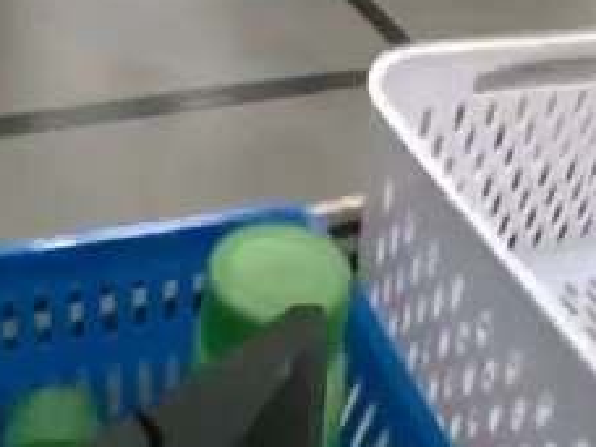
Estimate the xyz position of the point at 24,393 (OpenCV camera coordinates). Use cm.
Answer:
(-6.0, 3.8, 20.0)

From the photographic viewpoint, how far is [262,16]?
7.461ft

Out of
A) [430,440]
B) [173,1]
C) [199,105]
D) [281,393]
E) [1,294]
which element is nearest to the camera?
[281,393]

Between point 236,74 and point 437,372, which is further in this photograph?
point 236,74

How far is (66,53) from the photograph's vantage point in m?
2.019

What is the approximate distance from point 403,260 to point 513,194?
3.12 inches

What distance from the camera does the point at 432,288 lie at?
184mm

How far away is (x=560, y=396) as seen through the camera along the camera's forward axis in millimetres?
147

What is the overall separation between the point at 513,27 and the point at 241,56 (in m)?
0.842

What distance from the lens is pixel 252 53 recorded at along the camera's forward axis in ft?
6.963

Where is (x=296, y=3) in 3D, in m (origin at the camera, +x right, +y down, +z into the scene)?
(0.003, -0.606, 2.353)

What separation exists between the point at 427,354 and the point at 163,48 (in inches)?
78.02

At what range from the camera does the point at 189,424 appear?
0.247 ft

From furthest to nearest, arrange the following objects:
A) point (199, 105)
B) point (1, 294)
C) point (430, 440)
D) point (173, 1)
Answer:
point (173, 1) > point (199, 105) > point (1, 294) > point (430, 440)

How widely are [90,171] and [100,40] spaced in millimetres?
508

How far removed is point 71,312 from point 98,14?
2093mm

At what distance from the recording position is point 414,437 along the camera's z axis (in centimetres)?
16.4

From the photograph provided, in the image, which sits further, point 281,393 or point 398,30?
point 398,30

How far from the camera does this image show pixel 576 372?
0.141 m

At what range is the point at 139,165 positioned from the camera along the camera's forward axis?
5.681ft

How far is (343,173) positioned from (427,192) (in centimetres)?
160.7

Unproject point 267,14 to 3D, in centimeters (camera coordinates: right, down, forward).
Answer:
(-7.3, -56.0, 229.2)
